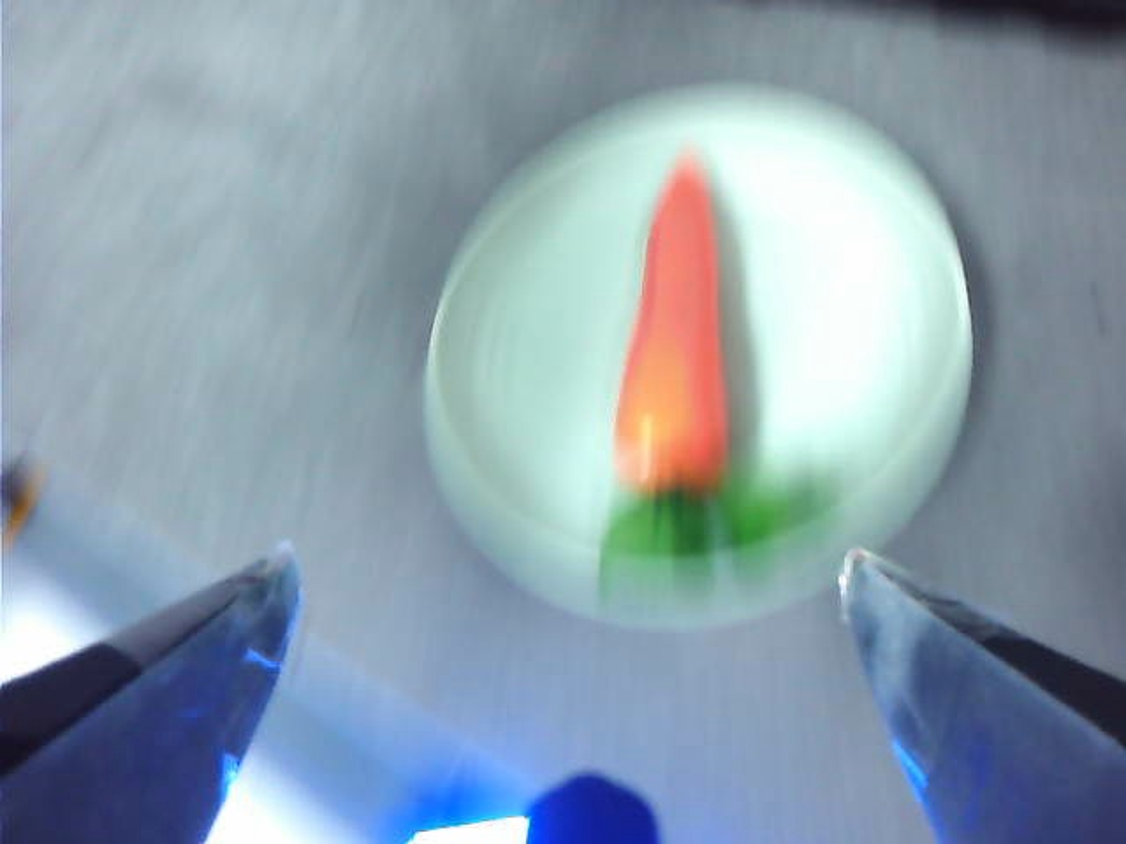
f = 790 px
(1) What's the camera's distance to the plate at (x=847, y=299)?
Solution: about 29.0 cm
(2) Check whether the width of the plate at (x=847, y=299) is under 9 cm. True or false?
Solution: false
